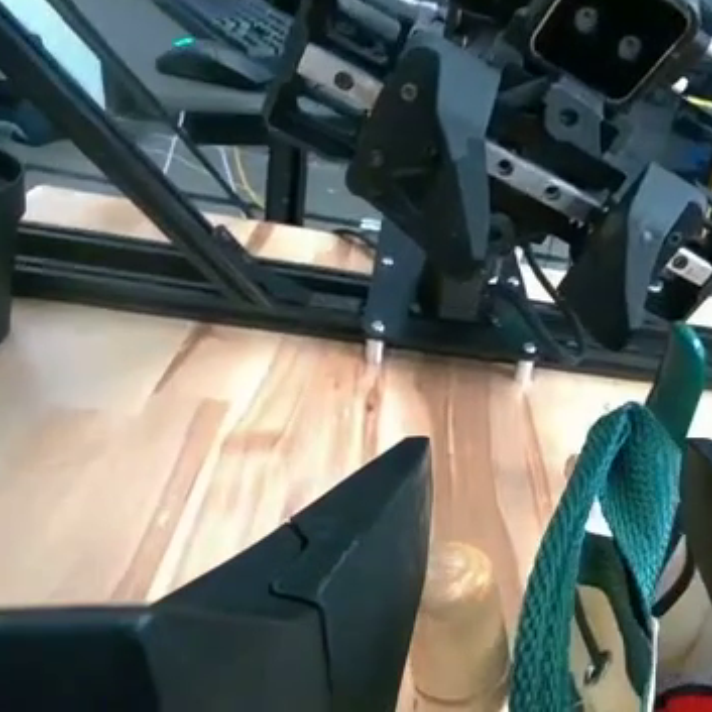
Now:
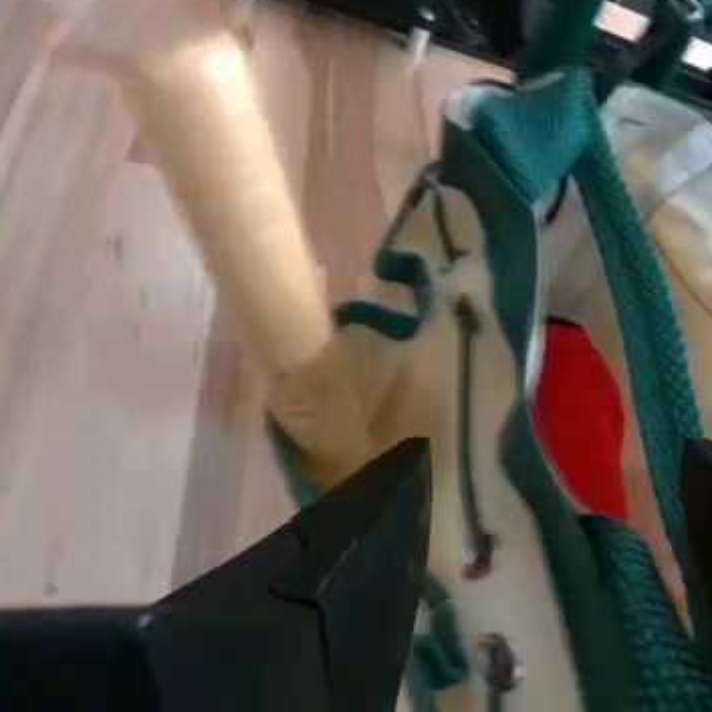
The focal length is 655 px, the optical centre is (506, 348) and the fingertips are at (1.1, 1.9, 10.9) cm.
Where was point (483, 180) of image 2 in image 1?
[613, 576]
